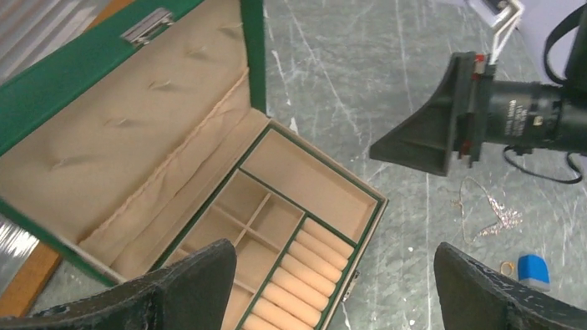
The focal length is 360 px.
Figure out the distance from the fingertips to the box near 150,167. Roughly 205 mm.
